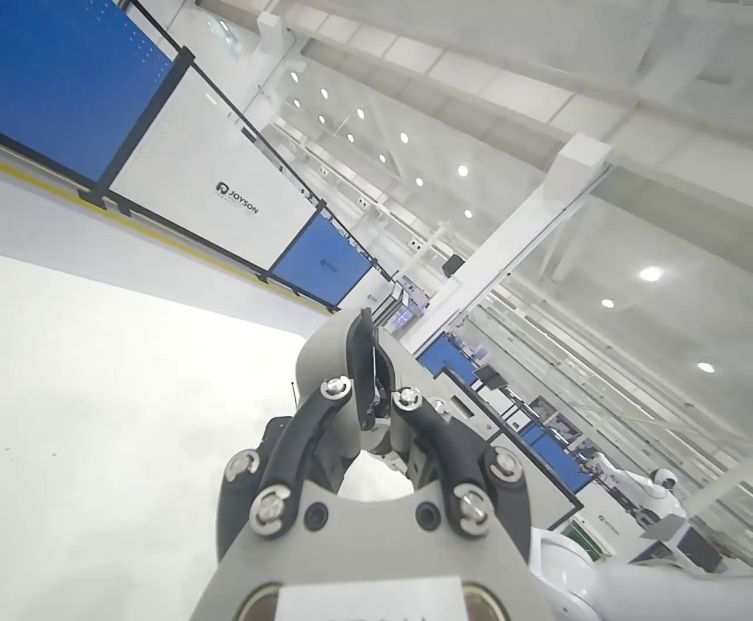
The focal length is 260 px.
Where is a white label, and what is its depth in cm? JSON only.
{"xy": [425, 598], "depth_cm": 5.0}
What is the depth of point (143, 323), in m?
0.438
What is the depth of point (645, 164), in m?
2.804
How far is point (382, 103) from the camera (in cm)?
476.5
